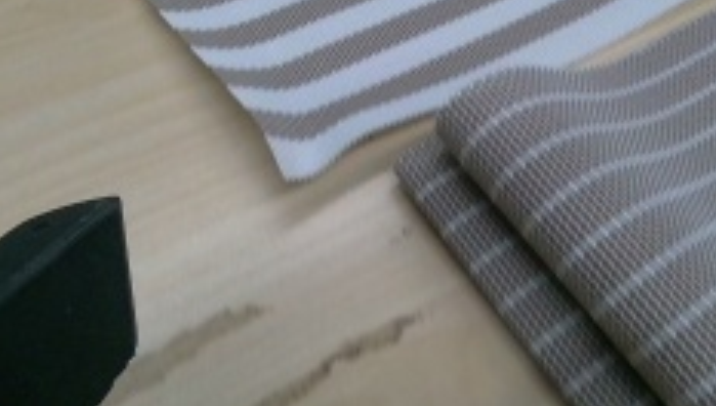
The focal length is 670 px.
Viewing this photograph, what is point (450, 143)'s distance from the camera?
17.5 centimetres

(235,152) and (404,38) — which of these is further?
(404,38)

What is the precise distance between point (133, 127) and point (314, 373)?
0.093 meters

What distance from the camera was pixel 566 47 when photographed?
230 mm

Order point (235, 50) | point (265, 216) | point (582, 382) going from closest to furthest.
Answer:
point (582, 382) → point (265, 216) → point (235, 50)

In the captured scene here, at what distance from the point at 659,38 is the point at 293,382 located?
6.97 inches

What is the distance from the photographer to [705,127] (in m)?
0.214

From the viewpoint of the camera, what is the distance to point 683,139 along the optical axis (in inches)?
8.27

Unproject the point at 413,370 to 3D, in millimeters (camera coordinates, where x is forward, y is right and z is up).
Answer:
(170, 14, -42)

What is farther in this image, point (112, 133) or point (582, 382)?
point (112, 133)

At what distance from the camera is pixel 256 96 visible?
0.211 metres

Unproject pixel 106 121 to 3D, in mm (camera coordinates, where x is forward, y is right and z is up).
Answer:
(205, -76, 25)

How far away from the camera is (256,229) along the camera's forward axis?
18.9 centimetres

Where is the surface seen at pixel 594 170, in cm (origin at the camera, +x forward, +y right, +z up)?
(16.3, 5.9, 0.8)

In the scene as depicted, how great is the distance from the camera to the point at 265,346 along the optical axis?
0.172 m

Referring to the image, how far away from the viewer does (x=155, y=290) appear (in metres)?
0.178

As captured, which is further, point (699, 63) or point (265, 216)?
point (699, 63)

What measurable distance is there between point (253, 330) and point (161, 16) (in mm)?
117

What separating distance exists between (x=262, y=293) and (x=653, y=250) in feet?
0.322

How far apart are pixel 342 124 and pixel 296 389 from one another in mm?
82

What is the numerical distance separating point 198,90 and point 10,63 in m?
0.060

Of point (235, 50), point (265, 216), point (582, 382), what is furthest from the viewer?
point (235, 50)

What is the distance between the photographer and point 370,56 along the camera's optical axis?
0.223 m
